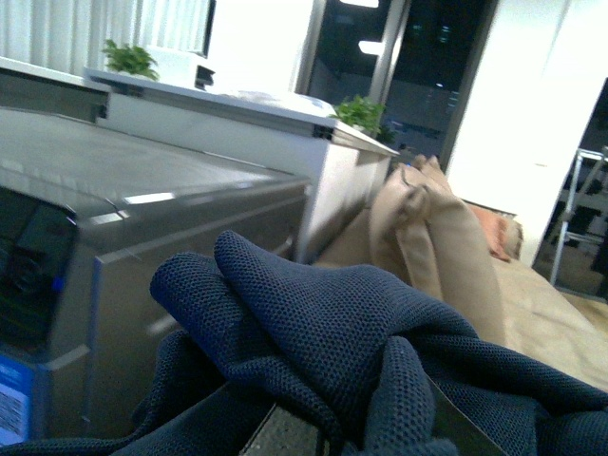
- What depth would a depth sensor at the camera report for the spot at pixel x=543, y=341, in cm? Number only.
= 116.0
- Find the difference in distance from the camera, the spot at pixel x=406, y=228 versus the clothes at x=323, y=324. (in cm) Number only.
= 42.9
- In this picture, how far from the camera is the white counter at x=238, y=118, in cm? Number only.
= 78.0
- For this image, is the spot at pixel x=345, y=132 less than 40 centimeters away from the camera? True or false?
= False.
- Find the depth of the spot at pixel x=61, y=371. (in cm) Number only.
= 24.7
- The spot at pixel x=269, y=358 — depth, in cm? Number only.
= 7.1
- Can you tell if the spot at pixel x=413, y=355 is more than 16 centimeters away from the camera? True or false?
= False.
